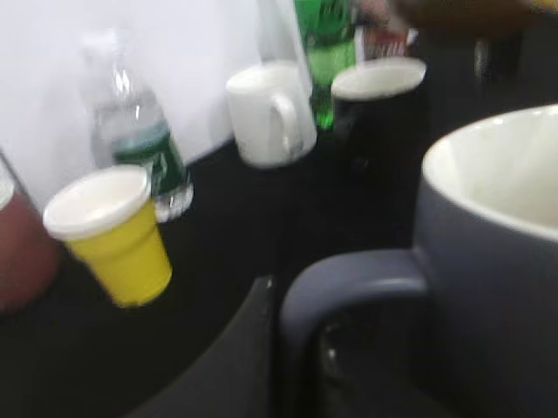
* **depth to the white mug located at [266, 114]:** 16.6 inches
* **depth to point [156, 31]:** 17.5 inches
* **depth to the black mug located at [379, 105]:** 13.5 inches
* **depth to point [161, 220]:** 15.8 inches
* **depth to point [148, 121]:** 14.8 inches
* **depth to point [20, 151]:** 15.4 inches
